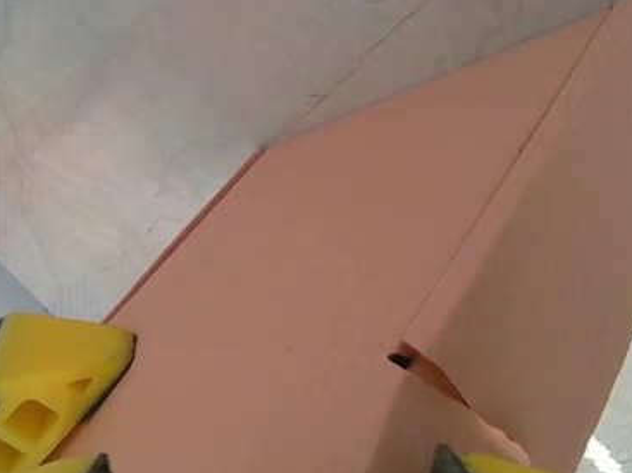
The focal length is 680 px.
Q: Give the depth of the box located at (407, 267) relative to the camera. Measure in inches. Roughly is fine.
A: About 5in.
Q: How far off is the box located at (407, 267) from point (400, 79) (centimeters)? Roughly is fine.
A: ~9cm
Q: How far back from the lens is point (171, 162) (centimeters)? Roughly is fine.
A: Roughly 31cm.
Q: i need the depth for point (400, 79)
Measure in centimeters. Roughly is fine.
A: About 20cm.
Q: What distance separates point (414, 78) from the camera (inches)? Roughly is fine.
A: Point (414, 78) sits about 8in away.
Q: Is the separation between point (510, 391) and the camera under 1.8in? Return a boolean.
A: false
